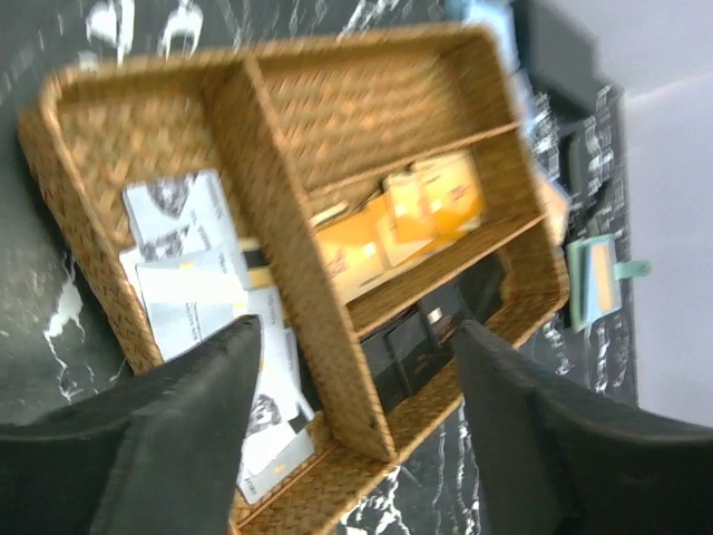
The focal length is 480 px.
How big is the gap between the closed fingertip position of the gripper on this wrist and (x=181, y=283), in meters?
0.159

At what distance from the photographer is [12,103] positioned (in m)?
0.236

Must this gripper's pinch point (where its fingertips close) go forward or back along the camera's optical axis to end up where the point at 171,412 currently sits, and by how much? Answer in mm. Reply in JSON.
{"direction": "back", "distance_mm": 68}

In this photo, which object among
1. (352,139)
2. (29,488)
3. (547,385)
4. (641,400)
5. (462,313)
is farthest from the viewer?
(641,400)

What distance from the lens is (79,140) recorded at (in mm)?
249

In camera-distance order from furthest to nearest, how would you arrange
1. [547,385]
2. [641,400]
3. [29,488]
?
1. [641,400]
2. [547,385]
3. [29,488]

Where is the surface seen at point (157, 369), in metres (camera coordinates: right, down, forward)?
(-0.041, 0.021, 0.101)

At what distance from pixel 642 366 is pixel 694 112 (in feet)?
1.242

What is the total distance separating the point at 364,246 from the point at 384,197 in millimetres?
47

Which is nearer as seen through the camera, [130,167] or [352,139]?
[130,167]

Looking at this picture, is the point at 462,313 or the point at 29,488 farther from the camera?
the point at 462,313

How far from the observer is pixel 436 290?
0.397 m

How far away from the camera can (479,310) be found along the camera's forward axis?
436 mm

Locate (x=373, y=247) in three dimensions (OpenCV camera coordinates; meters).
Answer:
(0.013, -0.015, 0.362)

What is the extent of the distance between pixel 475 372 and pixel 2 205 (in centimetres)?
23.1

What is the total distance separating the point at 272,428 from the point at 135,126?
7.62 inches

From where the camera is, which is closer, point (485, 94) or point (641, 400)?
point (485, 94)

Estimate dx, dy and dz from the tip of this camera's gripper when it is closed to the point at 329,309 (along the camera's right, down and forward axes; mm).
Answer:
(-16, 5, 130)

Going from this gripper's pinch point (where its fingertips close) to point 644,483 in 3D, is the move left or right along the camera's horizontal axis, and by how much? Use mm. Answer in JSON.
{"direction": "right", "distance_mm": 31}

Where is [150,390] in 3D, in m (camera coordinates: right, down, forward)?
(-0.038, 0.023, 0.088)

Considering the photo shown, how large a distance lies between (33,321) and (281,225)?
0.132m

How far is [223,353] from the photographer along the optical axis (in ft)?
0.364

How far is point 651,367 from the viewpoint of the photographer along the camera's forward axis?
0.696 metres

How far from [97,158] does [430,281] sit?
214mm

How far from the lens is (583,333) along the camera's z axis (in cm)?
59.0

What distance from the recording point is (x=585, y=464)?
64mm

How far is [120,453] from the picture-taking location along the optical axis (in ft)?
0.214
